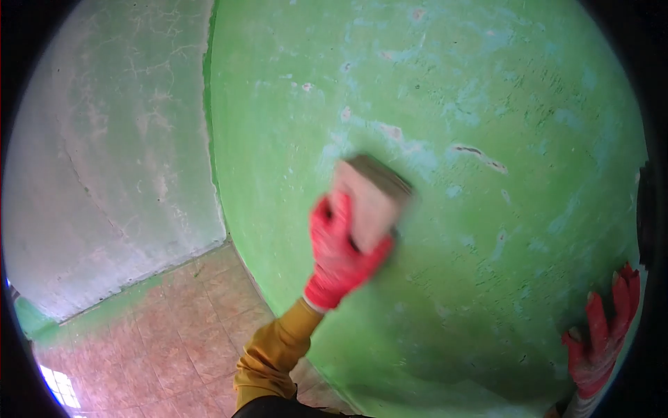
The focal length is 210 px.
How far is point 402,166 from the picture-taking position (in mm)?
237

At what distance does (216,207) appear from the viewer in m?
1.47

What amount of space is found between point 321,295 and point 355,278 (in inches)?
2.25

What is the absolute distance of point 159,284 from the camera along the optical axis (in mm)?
1420

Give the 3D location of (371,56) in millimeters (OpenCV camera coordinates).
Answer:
(52, -192, 202)

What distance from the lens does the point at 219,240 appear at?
172.7 cm

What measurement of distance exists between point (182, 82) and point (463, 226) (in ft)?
3.84

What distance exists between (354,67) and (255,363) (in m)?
0.45

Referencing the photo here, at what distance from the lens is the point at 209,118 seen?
3.156 feet

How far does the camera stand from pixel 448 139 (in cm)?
17.8

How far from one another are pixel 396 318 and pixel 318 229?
0.22 meters

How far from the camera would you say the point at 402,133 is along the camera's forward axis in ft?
0.72

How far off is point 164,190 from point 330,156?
1266 mm

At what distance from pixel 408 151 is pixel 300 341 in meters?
0.30

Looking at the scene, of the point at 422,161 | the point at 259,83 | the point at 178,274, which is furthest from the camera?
the point at 178,274

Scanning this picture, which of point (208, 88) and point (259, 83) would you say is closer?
point (259, 83)

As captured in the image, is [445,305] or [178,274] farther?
[178,274]

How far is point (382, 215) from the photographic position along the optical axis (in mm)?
238

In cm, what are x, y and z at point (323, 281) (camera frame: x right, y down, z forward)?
(-0.7, 9.3, 29.3)

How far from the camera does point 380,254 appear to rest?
0.27 meters

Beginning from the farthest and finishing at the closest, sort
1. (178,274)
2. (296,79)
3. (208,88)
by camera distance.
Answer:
(178,274), (208,88), (296,79)

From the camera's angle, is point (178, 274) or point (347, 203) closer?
point (347, 203)

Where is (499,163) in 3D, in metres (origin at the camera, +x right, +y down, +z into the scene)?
(0.156, -0.047, 0.144)
